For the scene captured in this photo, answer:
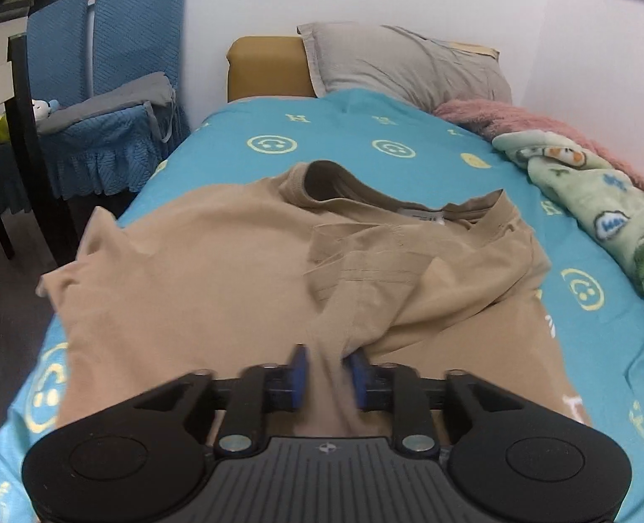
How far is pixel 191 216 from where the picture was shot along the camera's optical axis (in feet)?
0.82

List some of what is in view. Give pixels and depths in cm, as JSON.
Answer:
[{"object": "teal bedsheet", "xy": [367, 124], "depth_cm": 58.5}, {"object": "pillow", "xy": [405, 65], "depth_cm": 71.4}]

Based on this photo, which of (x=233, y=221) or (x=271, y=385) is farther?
(x=233, y=221)

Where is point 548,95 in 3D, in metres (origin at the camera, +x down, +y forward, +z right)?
(-0.640, 0.811, 0.839)

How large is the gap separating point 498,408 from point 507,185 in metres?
0.53

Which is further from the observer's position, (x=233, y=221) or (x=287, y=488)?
(x=233, y=221)

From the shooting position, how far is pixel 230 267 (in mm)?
204

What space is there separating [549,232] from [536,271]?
27.5 cm

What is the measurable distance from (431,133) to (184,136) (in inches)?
32.02

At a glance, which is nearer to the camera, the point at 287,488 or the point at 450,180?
the point at 287,488

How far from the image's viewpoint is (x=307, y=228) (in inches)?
9.11

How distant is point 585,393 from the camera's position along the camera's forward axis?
0.17 metres

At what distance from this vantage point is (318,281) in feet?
0.60

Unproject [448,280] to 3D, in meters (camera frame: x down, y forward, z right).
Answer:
(0.011, 0.190, 0.081)

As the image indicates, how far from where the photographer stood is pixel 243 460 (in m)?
0.05

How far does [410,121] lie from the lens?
0.66 meters

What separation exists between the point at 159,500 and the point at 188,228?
0.23 m

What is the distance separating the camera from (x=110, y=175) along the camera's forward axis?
660 millimetres
